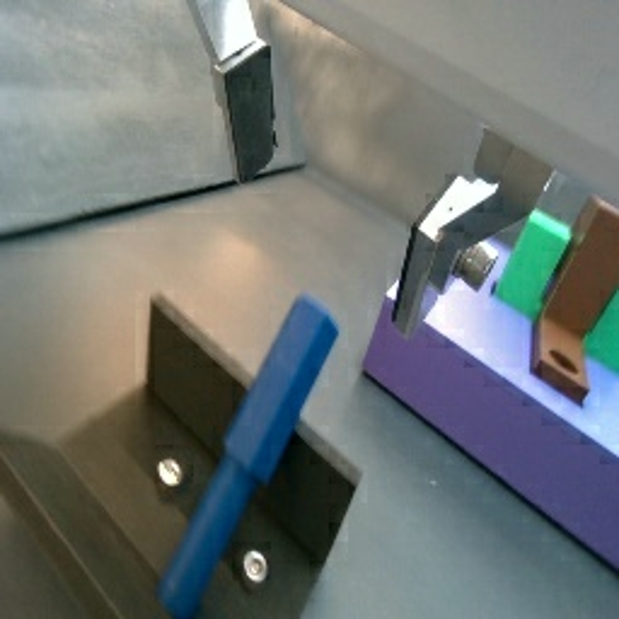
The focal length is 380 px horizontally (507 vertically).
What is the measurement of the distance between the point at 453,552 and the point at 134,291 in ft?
0.786

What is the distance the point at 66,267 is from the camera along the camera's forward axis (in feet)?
0.866

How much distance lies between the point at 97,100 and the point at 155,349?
0.231 metres

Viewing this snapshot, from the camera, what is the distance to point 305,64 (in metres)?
0.572

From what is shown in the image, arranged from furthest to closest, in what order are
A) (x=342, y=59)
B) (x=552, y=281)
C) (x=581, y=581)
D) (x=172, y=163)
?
1. (x=342, y=59)
2. (x=172, y=163)
3. (x=552, y=281)
4. (x=581, y=581)

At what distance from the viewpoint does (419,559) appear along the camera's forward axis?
19.5 cm

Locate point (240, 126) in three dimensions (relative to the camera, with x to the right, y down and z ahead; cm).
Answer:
(-2.5, -5.5, 15.2)

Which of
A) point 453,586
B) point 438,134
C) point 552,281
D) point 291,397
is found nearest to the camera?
point 291,397

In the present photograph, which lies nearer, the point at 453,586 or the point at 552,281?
the point at 453,586

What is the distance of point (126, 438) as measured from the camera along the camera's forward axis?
18.2 centimetres

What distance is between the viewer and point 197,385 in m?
0.185

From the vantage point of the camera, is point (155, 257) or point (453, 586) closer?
point (453, 586)

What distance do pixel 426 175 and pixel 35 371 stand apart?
47.3 cm

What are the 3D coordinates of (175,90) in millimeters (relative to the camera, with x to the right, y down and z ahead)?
(-137, -177, 404)

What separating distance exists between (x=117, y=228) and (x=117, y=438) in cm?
18.1

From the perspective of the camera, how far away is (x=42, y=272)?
0.253 metres

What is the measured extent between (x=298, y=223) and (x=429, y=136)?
21.4 cm

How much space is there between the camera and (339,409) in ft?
0.829

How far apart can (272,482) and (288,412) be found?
42 mm

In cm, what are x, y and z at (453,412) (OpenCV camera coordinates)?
(10.2, 5.2, 25.4)

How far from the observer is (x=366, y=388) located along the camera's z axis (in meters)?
0.276

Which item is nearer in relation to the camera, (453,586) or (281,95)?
(453,586)

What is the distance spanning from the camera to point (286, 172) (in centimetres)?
55.1
